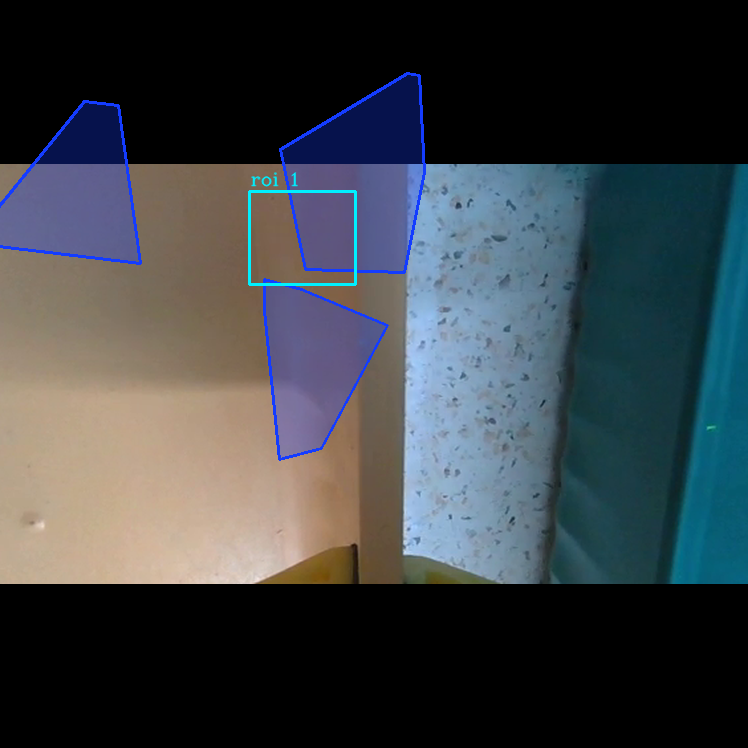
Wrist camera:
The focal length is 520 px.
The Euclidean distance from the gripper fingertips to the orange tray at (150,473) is 0.068 m.
